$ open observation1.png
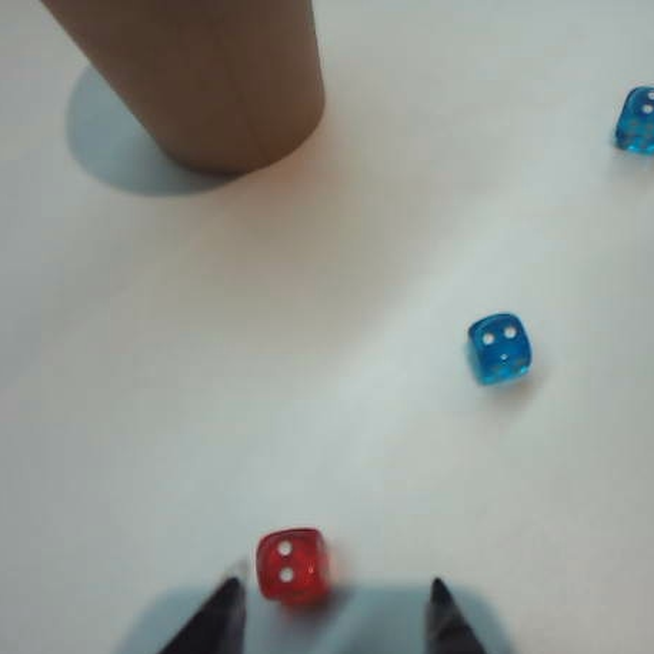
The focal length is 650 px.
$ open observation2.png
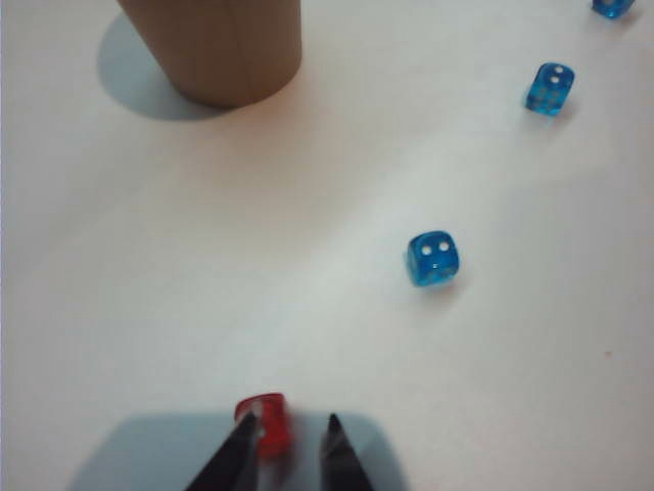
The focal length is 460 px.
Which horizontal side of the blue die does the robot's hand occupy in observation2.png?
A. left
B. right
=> A. left
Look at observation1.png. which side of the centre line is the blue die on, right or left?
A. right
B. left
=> A. right
